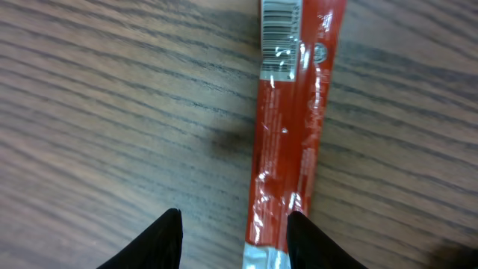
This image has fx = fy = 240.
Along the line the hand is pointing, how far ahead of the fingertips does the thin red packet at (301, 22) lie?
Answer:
about 0.038m
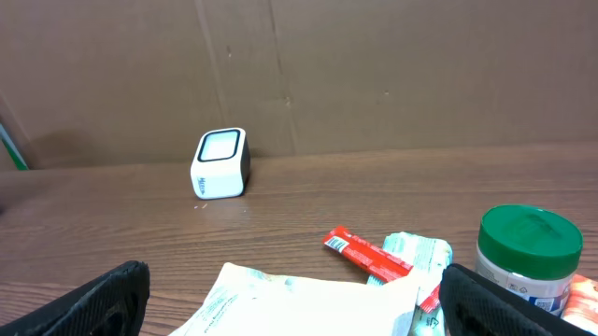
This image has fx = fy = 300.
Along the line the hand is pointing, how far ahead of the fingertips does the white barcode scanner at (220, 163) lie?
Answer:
about 0.403m
